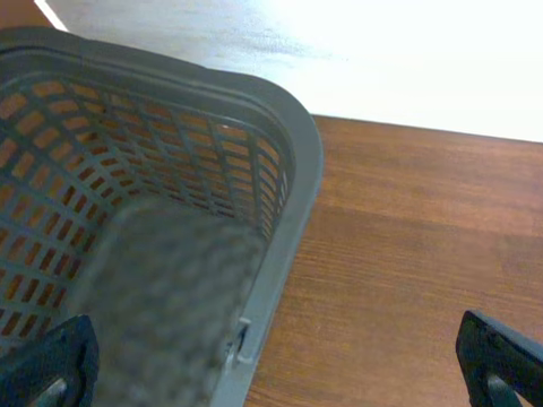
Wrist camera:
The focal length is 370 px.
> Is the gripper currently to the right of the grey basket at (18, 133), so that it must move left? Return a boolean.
True
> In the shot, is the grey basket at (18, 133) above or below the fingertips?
Above
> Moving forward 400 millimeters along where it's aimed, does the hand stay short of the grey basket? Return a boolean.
False
